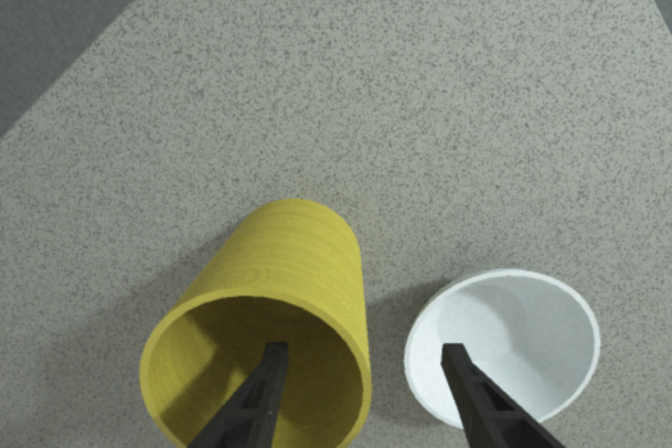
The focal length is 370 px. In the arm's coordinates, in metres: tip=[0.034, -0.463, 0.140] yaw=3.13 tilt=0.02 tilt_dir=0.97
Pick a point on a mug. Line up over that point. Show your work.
Mug: pixel (238, 329)
Going straight down, the gripper lands at: (358, 264)
Gap right in the picture ≈ -0.070 m
Gap up in the picture ≈ -0.025 m
Picture right, in the arm's axes = (cos(yaw), sin(yaw)) = (cos(3.13), sin(3.13)) = (-1.000, 0.012)
Picture up, in the arm's axes = (-sin(yaw), cos(yaw)) = (-0.012, -1.000)
Move = gap right × picture right + gap up × picture up = -0.070 × (-1.000, 0.012) + (-0.025) × (-0.012, -1.000) = (0.070, 0.024) m
Goal = tip + move = (0.034, -0.463) + (0.070, 0.024) = (0.104, -0.439) m
Length of the move = √(0.070² + 0.024²) = 0.074 m
Already lined up (within 0.02 m)? 0.074 ≥ 0.02, so no
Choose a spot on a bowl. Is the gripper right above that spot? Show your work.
Bowl: pixel (506, 341)
Going straight down, the gripper lands at: (358, 264)
Gap right in the picture ≈ 0.101 m
Gap up in the picture ≈ -0.054 m
Picture right, in the arm's axes = (cos(yaw), sin(yaw)) = (cos(3.13), sin(3.13)) = (-1.000, 0.012)
Picture up, in the arm's axes = (-sin(yaw), cos(yaw)) = (-0.012, -1.000)
Move = gap right × picture right + gap up × picture up = 0.101 × (-1.000, 0.012) + (-0.054) × (-0.012, -1.000) = (-0.100, 0.055) m
Goal = tip + move = (0.034, -0.463) + (-0.100, 0.055) = (-0.066, -0.408) m
Length of the move = √((-0.100)² + 0.055²) = 0.114 m
Lined up (within 0.02 m)? 0.114 ≥ 0.02, so no
